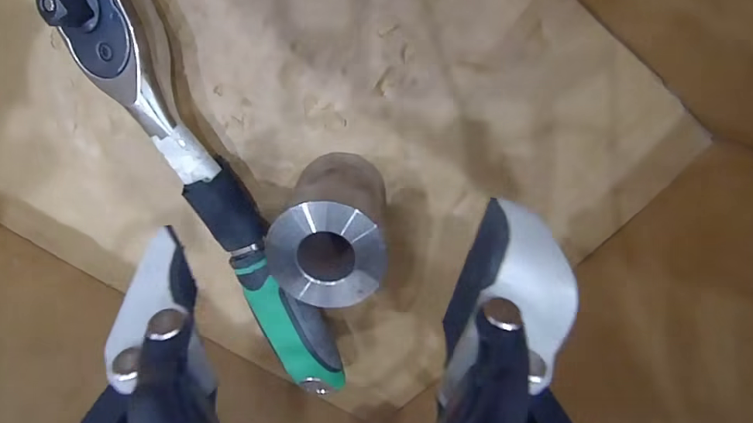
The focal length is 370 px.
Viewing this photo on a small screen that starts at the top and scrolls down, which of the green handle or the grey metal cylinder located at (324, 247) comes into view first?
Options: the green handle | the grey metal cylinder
the grey metal cylinder
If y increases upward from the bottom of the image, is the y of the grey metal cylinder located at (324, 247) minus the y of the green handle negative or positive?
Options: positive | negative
positive
